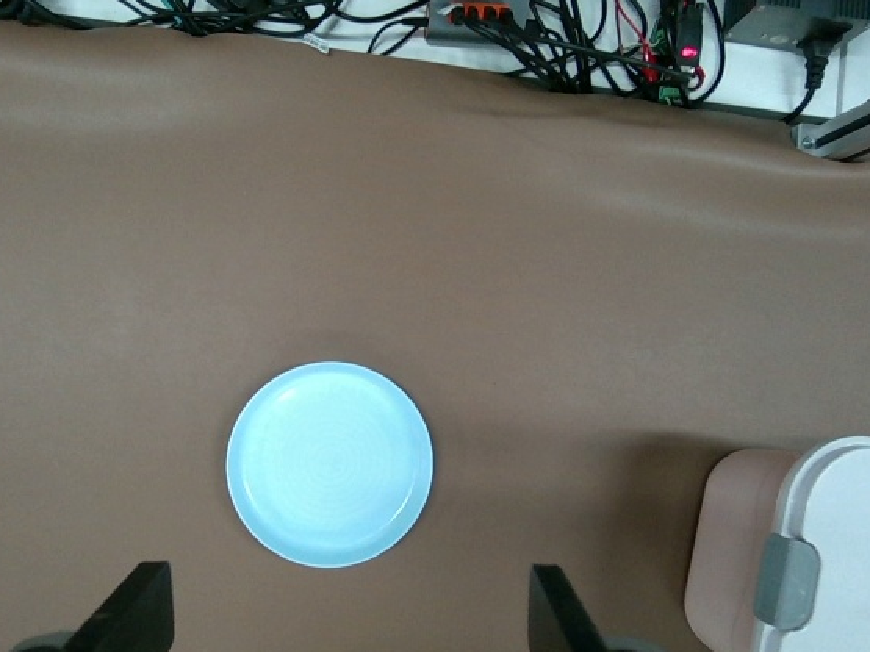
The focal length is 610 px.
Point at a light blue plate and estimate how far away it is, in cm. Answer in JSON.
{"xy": [329, 452], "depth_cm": 56.0}
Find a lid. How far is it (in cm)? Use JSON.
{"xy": [819, 596], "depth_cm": 44.1}
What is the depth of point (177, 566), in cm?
55.0
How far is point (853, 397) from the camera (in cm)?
61.6
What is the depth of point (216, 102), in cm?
56.3
